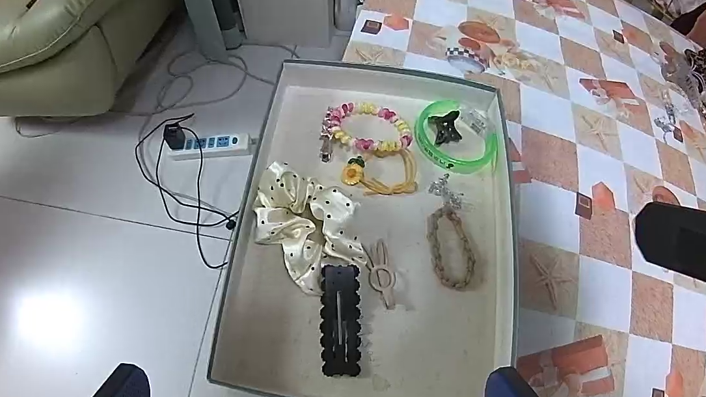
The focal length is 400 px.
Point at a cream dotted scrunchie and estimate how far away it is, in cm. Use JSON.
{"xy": [304, 224], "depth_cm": 29.4}
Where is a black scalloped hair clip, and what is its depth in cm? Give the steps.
Position in the image: (341, 322)
Endpoints: (340, 265), (340, 376)
Size in pixels = 376 − 265 = 111 px
Real size ≈ 8.1 cm
Depth = focal length × real size / size in pixels = 400 × 8.1 / 111 = 29.2 cm
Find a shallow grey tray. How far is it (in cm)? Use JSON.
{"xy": [239, 263], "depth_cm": 29.6}
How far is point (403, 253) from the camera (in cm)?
31.0
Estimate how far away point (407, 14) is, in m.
0.419
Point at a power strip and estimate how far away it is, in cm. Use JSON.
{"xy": [213, 145], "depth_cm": 100.8}
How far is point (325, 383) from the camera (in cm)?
28.0
